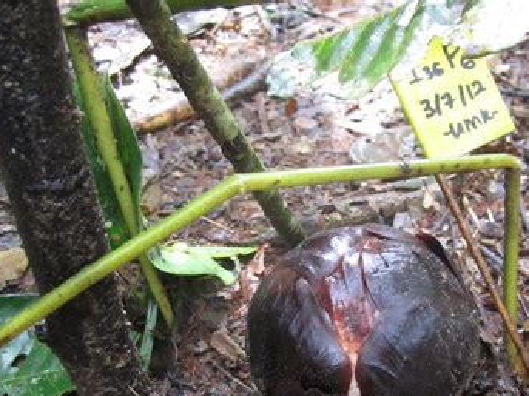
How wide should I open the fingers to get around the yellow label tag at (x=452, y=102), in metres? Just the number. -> 0.068
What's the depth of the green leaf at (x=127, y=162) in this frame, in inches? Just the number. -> 32.3
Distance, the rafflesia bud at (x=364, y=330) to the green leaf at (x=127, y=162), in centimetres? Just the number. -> 22.3
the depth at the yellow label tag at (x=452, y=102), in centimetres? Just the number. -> 79.9
